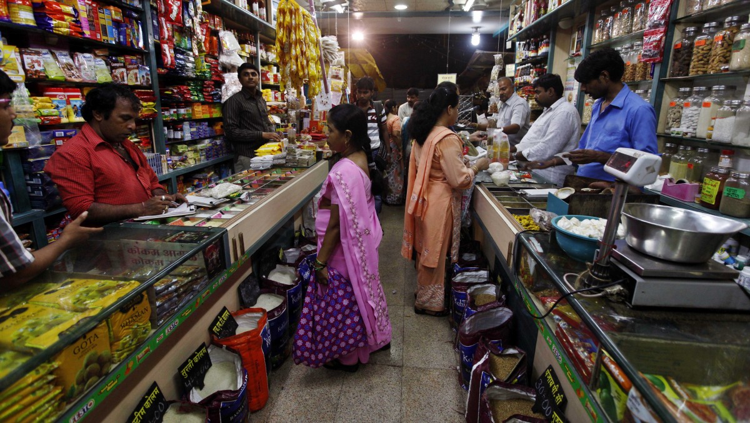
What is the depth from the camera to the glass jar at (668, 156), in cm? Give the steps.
Edge pixels: (672, 142), (660, 175)
Real size parallel to the image plane ~ 26.6 cm
Size in pixels = sqrt((672 - 660)**2 + (175 - 142)**2) = 35 px
Focal length ~ 390 px
Distance = focal length * real size / size in pixels = 390 * 26.6 / 35 = 296.4 cm
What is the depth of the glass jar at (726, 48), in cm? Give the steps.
Edge pixels: (732, 16), (715, 72)
Real size parallel to the image plane ~ 35.4 cm
Size in pixels = sqrt((732 - 715)**2 + (72 - 16)**2) = 59 px
Distance = focal length * real size / size in pixels = 390 * 35.4 / 59 = 234.0 cm
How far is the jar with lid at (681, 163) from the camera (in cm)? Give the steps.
Edge pixels: (684, 145), (675, 180)
Real size parallel to the image plane ~ 25.6 cm
Size in pixels = sqrt((684 - 675)**2 + (180 - 145)**2) = 36 px
Distance = focal length * real size / size in pixels = 390 * 25.6 / 36 = 277.3 cm
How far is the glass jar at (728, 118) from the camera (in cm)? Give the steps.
Edge pixels: (731, 99), (719, 142)
Real size parallel to the image plane ~ 25.8 cm
Size in pixels = sqrt((731 - 719)**2 + (142 - 99)**2) = 45 px
Distance = focal length * real size / size in pixels = 390 * 25.8 / 45 = 223.6 cm
